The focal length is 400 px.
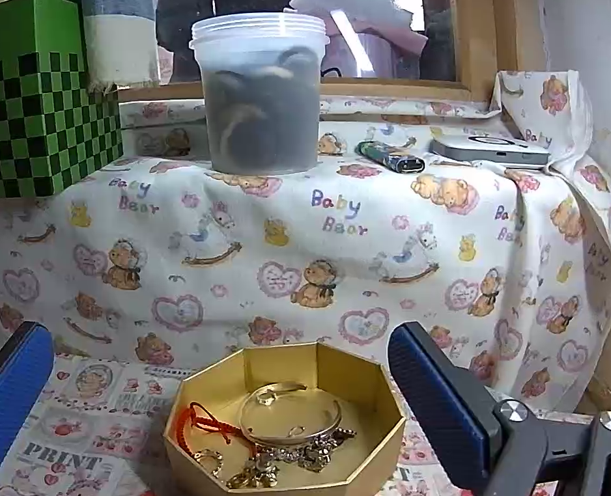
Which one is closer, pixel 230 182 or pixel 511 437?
pixel 511 437

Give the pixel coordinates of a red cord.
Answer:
(207, 424)

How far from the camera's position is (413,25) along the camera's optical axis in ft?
1.31

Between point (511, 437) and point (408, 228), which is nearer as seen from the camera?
point (511, 437)

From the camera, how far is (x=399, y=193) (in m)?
0.24

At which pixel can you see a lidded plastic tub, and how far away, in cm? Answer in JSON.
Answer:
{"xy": [259, 96], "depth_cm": 23.7}

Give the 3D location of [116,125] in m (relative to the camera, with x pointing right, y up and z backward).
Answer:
(-0.164, 0.107, -0.313)

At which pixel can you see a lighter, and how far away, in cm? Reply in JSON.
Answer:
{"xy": [389, 157], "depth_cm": 27.2}

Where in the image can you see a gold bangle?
(292, 418)

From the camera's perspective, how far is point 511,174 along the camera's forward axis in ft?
0.83

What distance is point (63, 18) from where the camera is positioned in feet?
0.64

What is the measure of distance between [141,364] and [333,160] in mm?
214

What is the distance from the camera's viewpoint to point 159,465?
7.65 inches

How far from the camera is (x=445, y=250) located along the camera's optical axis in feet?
0.84

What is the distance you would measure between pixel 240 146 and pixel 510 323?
238mm

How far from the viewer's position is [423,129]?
13.45 inches

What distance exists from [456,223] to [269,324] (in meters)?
0.14

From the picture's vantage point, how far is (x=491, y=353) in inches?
11.84

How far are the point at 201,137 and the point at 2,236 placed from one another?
0.620 feet

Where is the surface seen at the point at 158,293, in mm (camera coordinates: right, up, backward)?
(-100, -32, -261)

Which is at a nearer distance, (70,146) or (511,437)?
(511,437)
